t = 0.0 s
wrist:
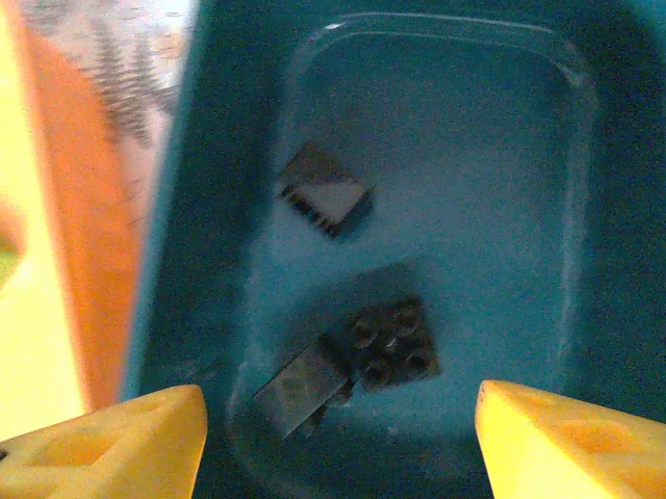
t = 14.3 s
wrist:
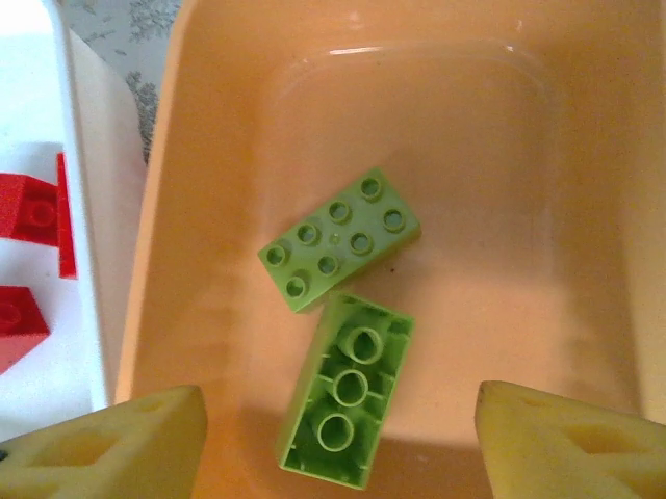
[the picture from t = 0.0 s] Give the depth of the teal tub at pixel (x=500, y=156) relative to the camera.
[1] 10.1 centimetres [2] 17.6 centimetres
2

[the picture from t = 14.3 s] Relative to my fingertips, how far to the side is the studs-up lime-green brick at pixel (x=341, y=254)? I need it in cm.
Right by 0.2 centimetres.

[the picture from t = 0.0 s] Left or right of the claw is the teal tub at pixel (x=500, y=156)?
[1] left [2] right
2

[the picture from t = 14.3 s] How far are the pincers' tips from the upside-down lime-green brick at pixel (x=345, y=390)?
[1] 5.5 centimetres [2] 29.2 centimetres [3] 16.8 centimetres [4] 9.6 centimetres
1

